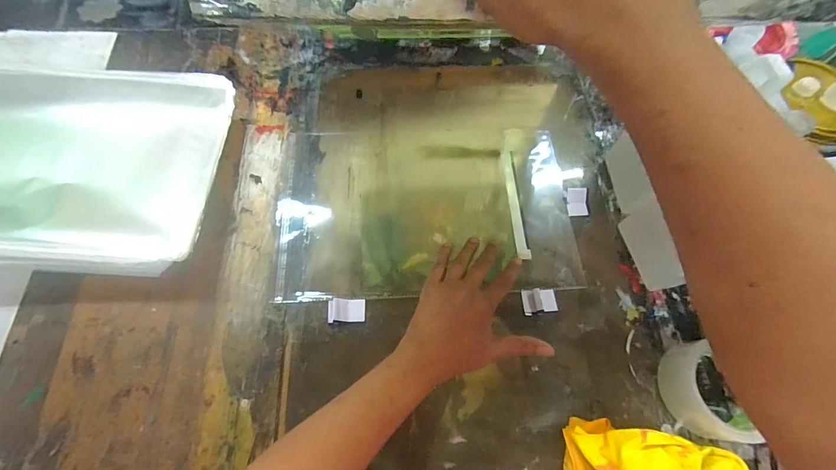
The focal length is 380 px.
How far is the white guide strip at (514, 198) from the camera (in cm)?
51.2
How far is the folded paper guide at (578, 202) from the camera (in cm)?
50.9
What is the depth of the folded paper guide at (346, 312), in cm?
44.6
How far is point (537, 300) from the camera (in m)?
0.446
